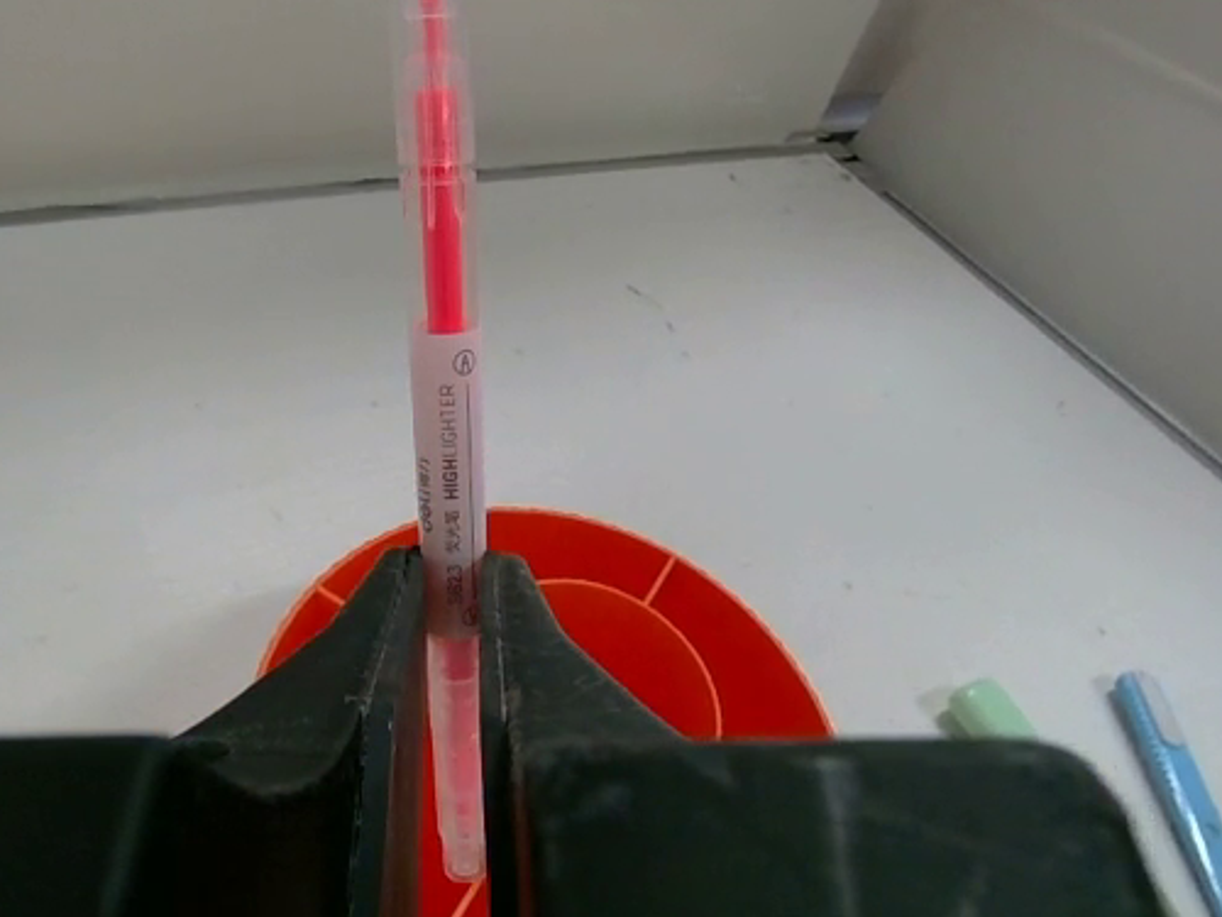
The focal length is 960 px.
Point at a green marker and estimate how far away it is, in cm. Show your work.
Position in the image: (981, 710)
Edges: (947, 707), (1020, 710)
Apparent span = √((1020 − 947)² + (710 − 707)²) = 73 px
Physical span ≈ 2.6 cm
Depth = focal length × physical span / apparent span = 960 × 2.6 / 73 = 34.2 cm
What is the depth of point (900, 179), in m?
0.78
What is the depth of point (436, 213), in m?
0.12
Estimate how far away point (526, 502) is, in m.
0.41
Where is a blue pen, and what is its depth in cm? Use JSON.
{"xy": [1189, 808], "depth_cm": 36.3}
